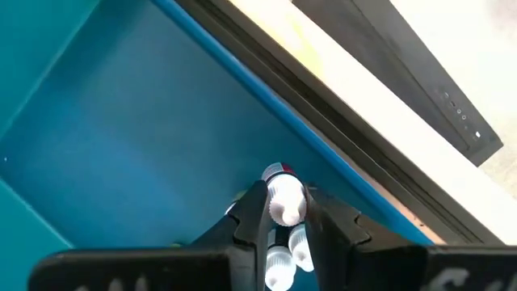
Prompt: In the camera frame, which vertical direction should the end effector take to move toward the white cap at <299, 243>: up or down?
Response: down

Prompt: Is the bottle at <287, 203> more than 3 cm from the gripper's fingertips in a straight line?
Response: No

